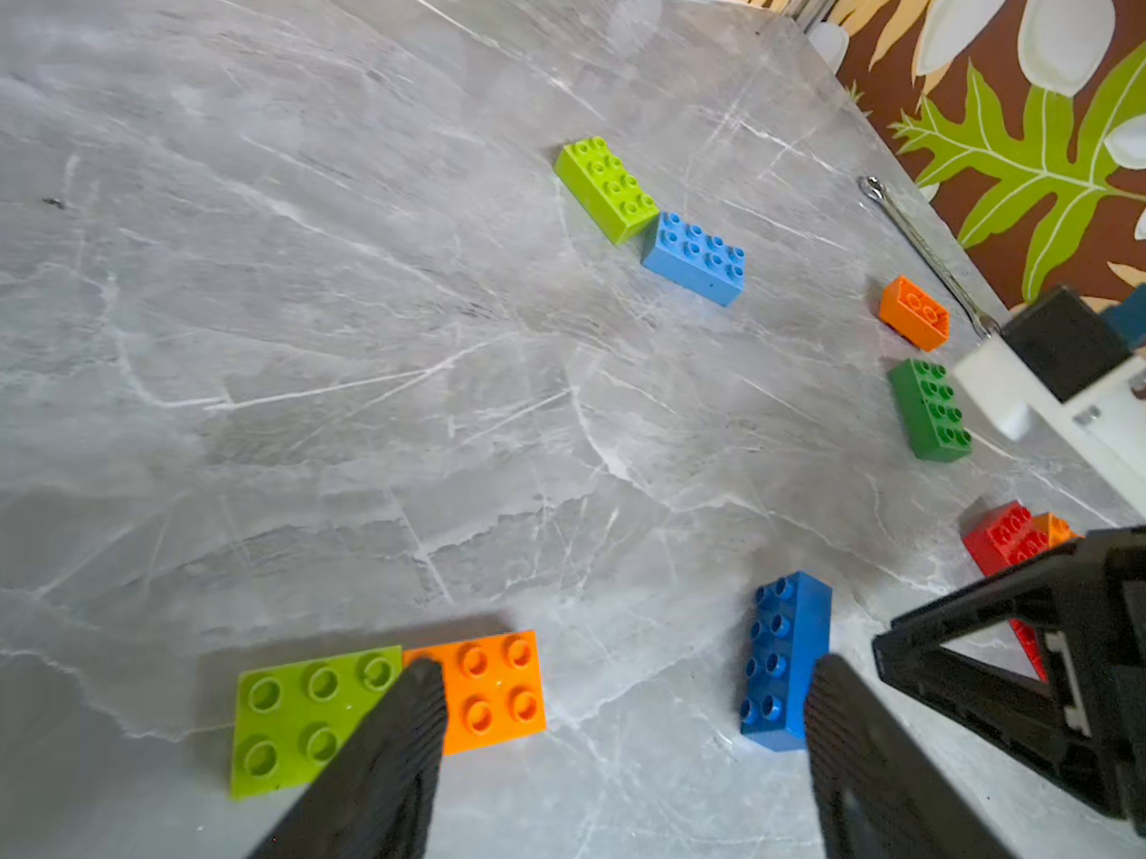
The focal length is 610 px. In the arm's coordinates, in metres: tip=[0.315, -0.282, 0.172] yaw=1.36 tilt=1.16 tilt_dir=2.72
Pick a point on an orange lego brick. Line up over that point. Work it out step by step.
Orange lego brick: at (494, 688)
Spot straight below the gripper: (426, 773)
Error right in the image ~ 0.016 m
Error up in the image ~ 0.023 m
Image right, in the arm's axes = (cos(yaw), sin(yaw)) = (cos(1.36), sin(1.36)) = (0.209, 0.978)
Image up, in the arm's axes = (-sin(yaw), cos(yaw)) = (-0.978, 0.209)
Move = error right * image right + error up * image up = 0.016 * (0.209, 0.978) + 0.023 * (-0.978, 0.209) = (-0.019, 0.020) m
Goal = tip + move = (0.315, -0.282) + (-0.019, 0.020) = (0.296, -0.262) m
Distance to move = sqrt((-0.019)**2 + 0.020**2) = 0.028 m
Lined up before moving (within 0.02 m)? 0.028 >= 0.02, so no
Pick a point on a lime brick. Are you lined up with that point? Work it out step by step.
Lime brick: at (596, 176)
Spot straight below the gripper: (426, 773)
Error right in the image ~ 0.041 m
Error up in the image ~ 0.286 m
Image right, in the arm's axes = (cos(yaw), sin(yaw)) = (cos(1.36), sin(1.36)) = (0.209, 0.978)
Image up, in the arm's axes = (-sin(yaw), cos(yaw)) = (-0.978, 0.209)
Move = error right * image right + error up * image up = 0.041 * (0.209, 0.978) + 0.286 * (-0.978, 0.209) = (-0.271, 0.100) m
Goal = tip + move = (0.315, -0.282) + (-0.271, 0.100) = (0.044, -0.182) m
Distance to move = sqrt((-0.271)**2 + 0.100**2) = 0.289 m
Lined up (within 0.02 m)? 0.289 >= 0.02, so no
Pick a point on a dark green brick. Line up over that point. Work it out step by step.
Dark green brick: at (940, 439)
Spot straight below the gripper: (426, 773)
Error right in the image ~ 0.291 m
Error up in the image ~ 0.178 m
Image right, in the arm's axes = (cos(yaw), sin(yaw)) = (cos(1.36), sin(1.36)) = (0.209, 0.978)
Image up, in the arm's axes = (-sin(yaw), cos(yaw)) = (-0.978, 0.209)
Move = error right * image right + error up * image up = 0.291 * (0.209, 0.978) + 0.178 * (-0.978, 0.209) = (-0.113, 0.322) m
Goal = tip + move = (0.315, -0.282) + (-0.113, 0.322) = (0.202, 0.040) m
Distance to move = sqrt((-0.113)**2 + 0.322**2) = 0.341 m
Lined up before moving (within 0.02 m)? 0.341 >= 0.02, so no
